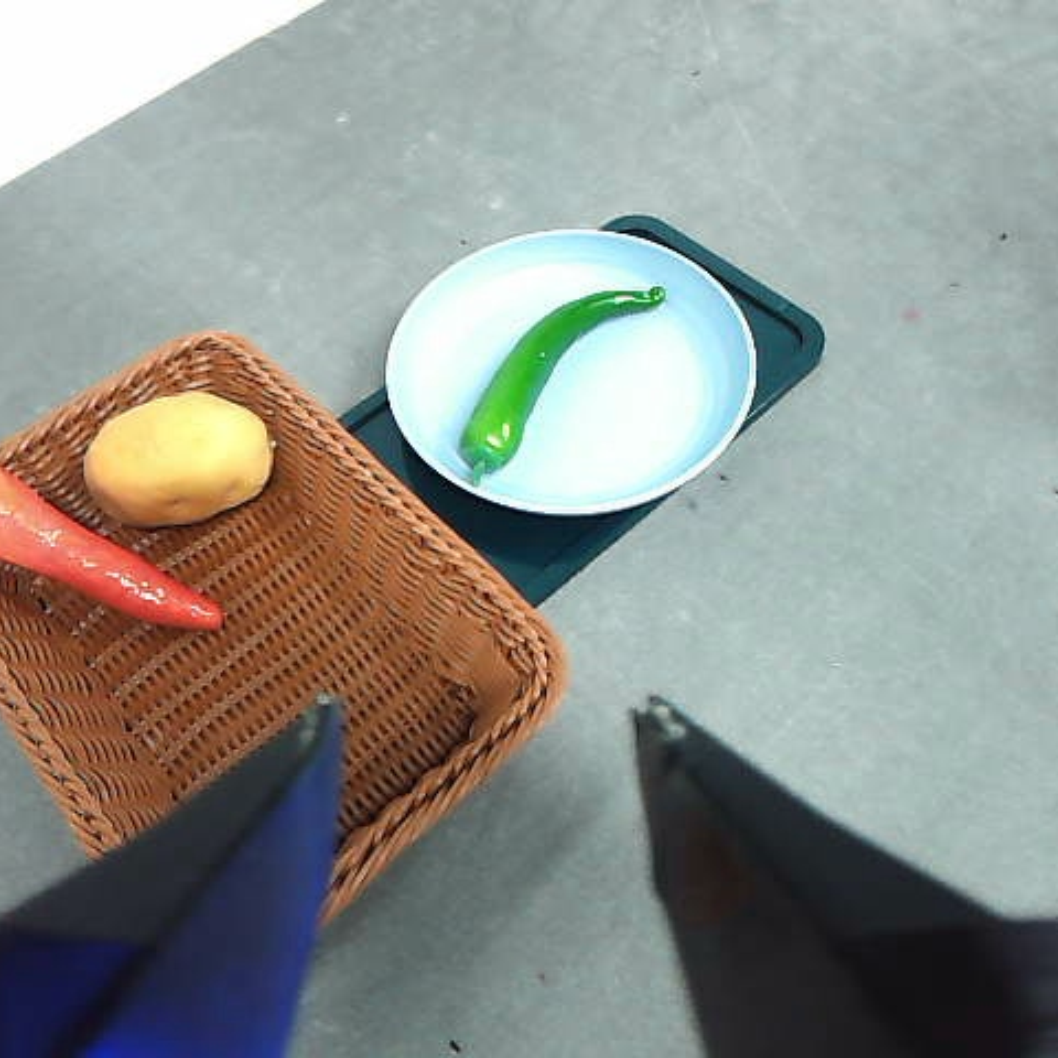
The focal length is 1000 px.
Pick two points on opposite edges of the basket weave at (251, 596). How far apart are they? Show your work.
Real size ≈ 19.6 cm
Edge pixels: (47, 784), (387, 472)
Size in the image = √((387 - 47)² + (784 - 472)²) = 461 px
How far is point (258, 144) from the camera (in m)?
0.717
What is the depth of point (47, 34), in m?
0.677
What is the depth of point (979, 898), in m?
0.414
